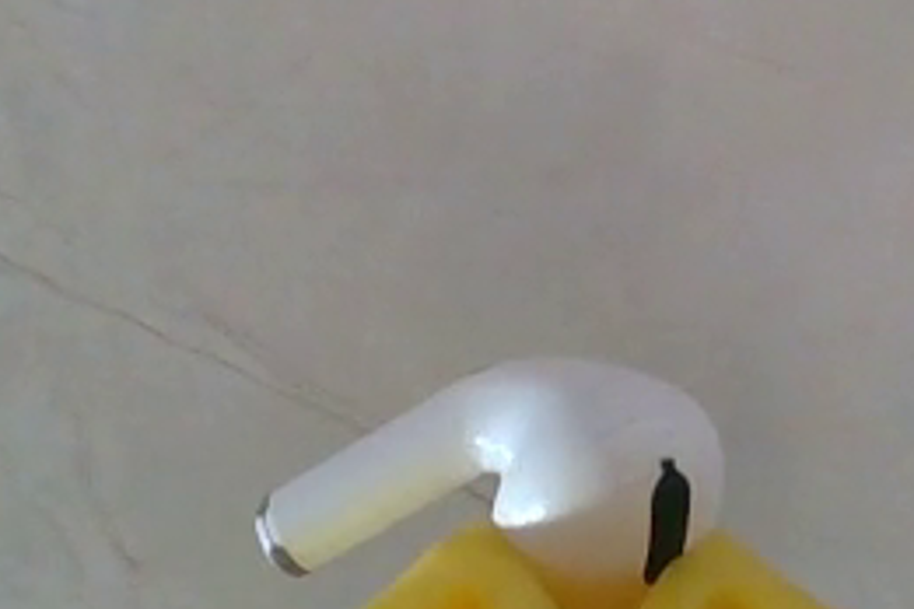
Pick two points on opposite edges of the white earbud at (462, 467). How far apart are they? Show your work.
Actual size ≈ 3.0 cm
Endpoints: (321, 464), (720, 473)
Size in pixels = √((720 - 321)² + (473 - 464)²) = 399 px
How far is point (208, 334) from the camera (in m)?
0.143
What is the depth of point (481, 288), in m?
0.144
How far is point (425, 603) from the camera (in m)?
0.082
